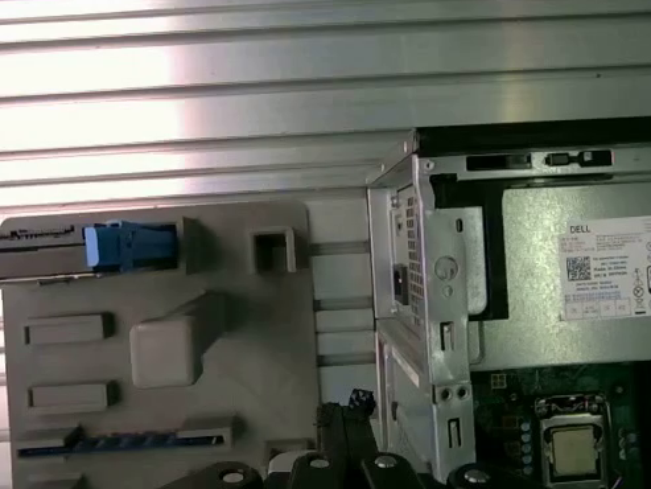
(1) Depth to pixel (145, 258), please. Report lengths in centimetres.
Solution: It's 27.8cm away.
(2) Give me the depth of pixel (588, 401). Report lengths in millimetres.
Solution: Somewhere near 366mm.
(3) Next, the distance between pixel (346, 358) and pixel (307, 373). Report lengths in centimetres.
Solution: About 3.0cm apart.
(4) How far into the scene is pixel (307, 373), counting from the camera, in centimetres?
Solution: 37.2cm, roughly.
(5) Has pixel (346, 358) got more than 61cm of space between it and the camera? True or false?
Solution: false
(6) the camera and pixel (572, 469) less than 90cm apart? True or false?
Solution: true
